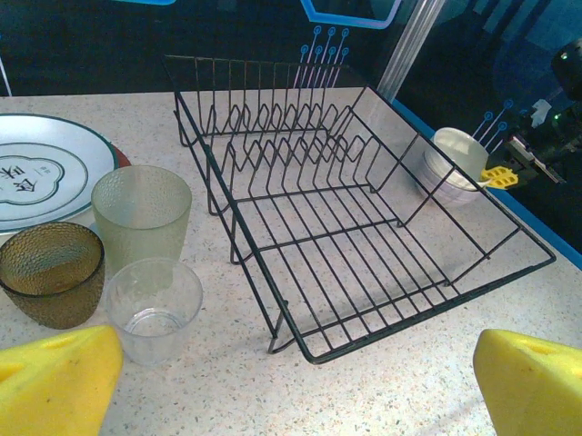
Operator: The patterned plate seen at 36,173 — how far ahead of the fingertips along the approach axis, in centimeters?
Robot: 30.2
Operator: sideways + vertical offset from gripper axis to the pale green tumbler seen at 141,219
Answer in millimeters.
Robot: left by 145 / down by 78
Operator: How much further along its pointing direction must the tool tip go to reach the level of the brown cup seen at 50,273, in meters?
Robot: 0.192
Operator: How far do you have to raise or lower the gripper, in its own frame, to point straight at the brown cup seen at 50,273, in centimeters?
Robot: down by 12.0
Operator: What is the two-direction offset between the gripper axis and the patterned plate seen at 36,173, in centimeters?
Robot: left by 29.4 / down by 6.3
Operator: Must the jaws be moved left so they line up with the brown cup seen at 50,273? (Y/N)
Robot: Y
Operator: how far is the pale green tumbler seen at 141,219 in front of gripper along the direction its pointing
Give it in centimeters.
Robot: 22.2
